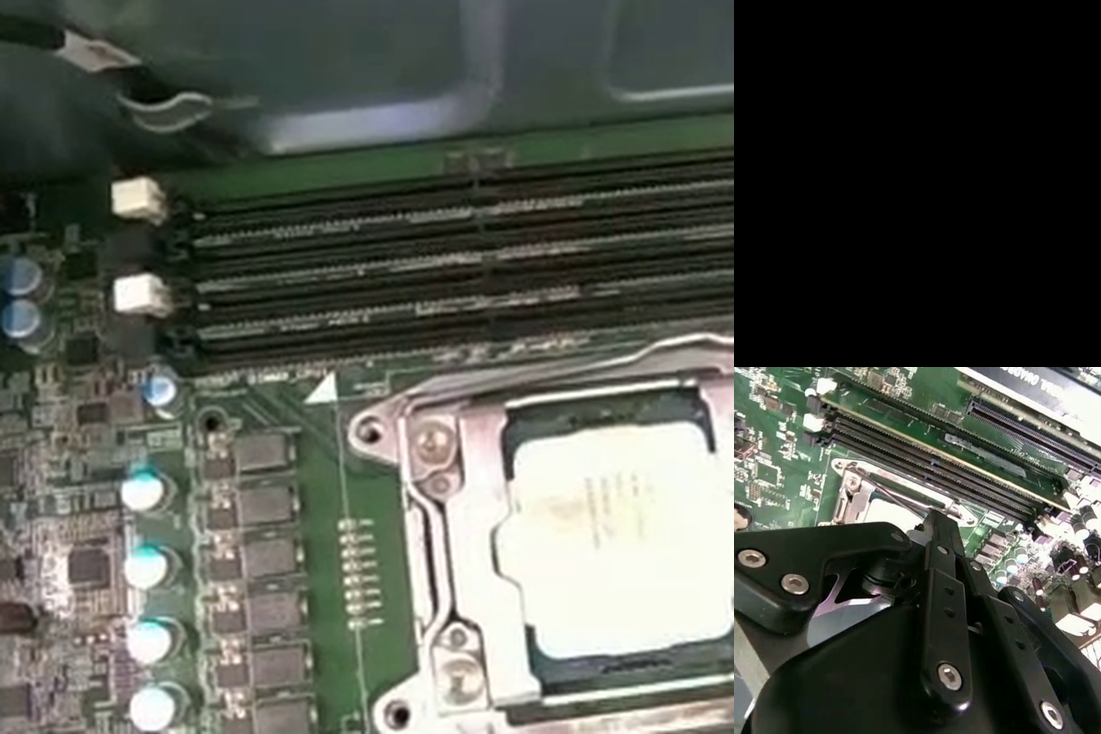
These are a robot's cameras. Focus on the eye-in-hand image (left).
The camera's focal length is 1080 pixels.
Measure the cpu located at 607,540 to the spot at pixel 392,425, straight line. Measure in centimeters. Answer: My estimate is 5.0 cm.
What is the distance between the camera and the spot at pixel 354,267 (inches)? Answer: I'd say 9.2 in.
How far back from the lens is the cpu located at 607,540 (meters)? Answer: Roughly 0.206 m.
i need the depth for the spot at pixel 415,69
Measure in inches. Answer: That's 8.6 in.
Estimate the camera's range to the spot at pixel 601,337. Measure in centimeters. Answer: Roughly 22.3 cm from the viewpoint.
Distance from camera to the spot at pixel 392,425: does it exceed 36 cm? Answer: Nope
